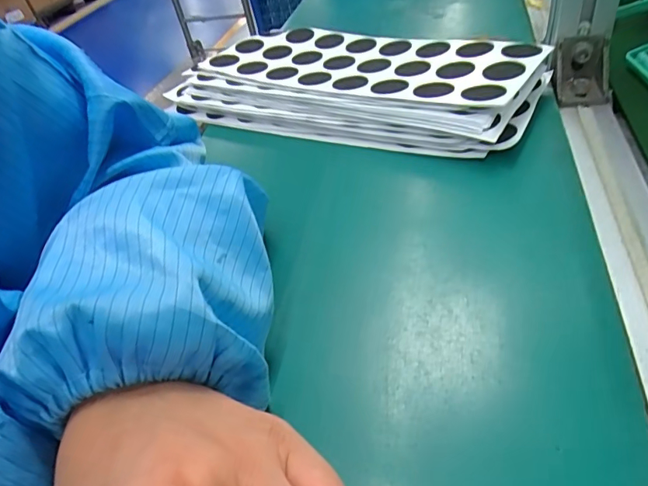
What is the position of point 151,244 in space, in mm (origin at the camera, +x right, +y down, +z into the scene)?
(-68, 1, 181)

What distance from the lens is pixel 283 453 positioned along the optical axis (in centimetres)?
14.3

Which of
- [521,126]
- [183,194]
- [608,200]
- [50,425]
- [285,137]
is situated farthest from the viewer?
[285,137]

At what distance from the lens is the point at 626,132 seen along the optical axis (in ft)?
1.100

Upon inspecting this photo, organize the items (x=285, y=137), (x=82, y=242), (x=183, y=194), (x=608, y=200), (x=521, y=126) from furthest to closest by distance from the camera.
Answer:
(x=285, y=137) → (x=521, y=126) → (x=608, y=200) → (x=183, y=194) → (x=82, y=242)

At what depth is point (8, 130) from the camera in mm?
205

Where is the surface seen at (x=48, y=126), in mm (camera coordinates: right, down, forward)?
(-137, -58, 228)

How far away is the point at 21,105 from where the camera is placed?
210 mm

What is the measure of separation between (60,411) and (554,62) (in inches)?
15.71

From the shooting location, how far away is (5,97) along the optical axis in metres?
0.202

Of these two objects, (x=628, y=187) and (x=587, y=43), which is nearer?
(x=628, y=187)

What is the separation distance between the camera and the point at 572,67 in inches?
14.74

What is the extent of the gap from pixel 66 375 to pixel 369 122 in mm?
274

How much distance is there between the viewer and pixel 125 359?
15.6 cm

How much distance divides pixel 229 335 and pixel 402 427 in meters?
0.086

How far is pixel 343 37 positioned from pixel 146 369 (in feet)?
1.252

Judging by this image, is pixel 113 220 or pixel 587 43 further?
pixel 587 43

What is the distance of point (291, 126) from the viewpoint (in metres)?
0.390

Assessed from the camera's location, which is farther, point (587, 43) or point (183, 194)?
point (587, 43)

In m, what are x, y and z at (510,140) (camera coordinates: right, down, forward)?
(0.129, -0.071, 0.316)

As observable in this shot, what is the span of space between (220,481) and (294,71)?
359 millimetres

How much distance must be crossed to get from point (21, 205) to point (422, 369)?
203 millimetres

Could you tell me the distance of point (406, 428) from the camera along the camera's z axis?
0.641 ft
